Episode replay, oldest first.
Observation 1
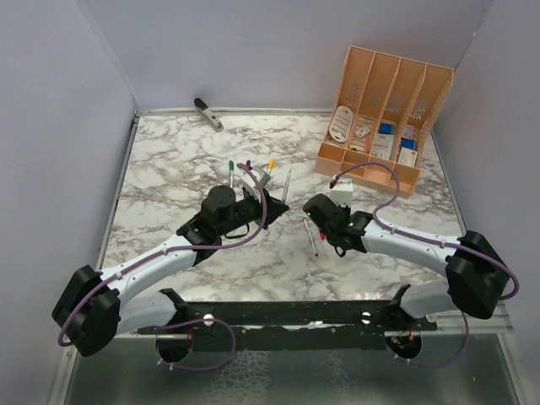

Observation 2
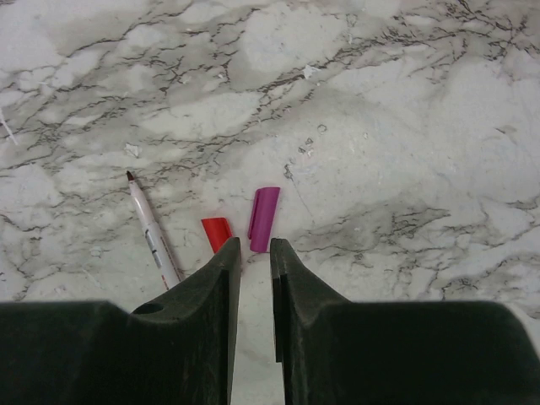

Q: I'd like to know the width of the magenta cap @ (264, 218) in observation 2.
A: 1.5 cm
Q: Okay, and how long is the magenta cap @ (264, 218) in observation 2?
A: 4.1 cm
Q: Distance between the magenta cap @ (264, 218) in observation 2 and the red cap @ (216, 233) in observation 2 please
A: 3.1 cm
